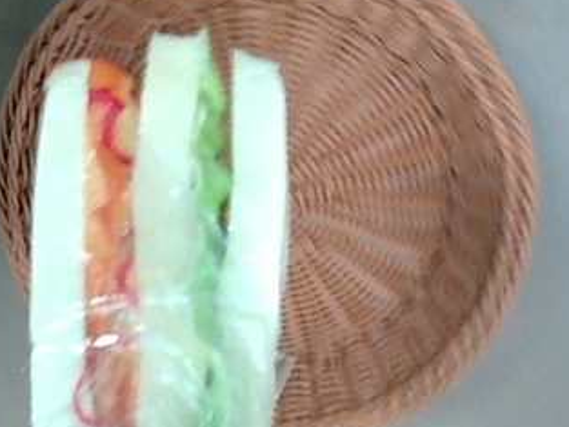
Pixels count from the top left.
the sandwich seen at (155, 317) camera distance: 4.8 in
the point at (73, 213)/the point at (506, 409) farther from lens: the point at (506, 409)
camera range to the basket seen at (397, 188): 16.1 in
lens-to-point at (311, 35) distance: 15.3 in
